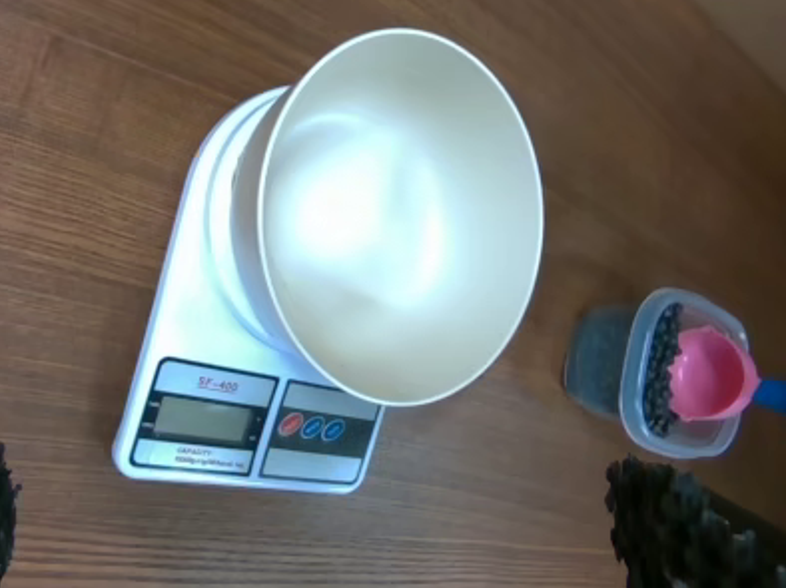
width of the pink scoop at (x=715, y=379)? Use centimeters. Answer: I'd estimate 6.5 cm.
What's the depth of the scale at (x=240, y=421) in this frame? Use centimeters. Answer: About 33.7 cm from the camera.
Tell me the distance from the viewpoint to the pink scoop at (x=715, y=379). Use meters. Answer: It's 0.487 m away.
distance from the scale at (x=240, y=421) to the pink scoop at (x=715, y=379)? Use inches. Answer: Straight line: 14.6 in.
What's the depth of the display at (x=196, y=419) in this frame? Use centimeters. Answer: That's 32.4 cm.
